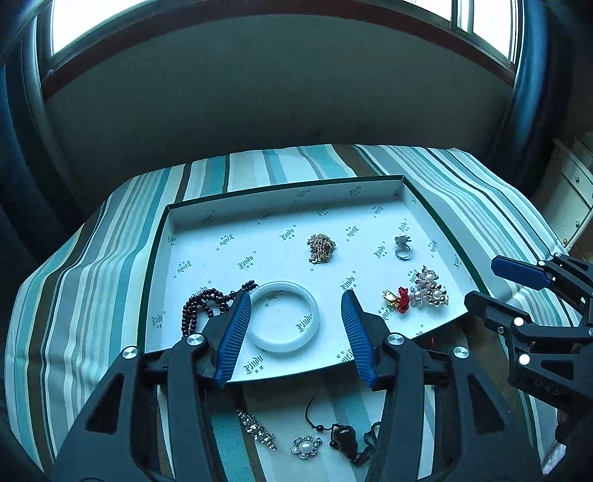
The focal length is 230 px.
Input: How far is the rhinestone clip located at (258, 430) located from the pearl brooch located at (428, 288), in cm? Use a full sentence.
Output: The segment joining the rhinestone clip located at (258, 430) and the pearl brooch located at (428, 288) has a length of 20.3 cm.
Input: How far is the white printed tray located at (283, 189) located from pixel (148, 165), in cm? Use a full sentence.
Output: The segment joining the white printed tray located at (283, 189) and pixel (148, 165) has a length of 58.8 cm.
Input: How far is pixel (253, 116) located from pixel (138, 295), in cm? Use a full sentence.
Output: The segment joining pixel (253, 116) and pixel (138, 295) has a length of 57.2 cm.
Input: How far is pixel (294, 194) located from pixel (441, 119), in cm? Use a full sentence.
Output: The segment joining pixel (294, 194) and pixel (441, 119) has a length of 83.8 cm.
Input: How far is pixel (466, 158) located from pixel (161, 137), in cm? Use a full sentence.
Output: The segment joining pixel (466, 158) and pixel (161, 137) has a length of 90.2 cm.
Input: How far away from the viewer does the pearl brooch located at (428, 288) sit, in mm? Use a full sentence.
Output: Along the camera's viewing axis, the pearl brooch located at (428, 288) is 199 mm out.
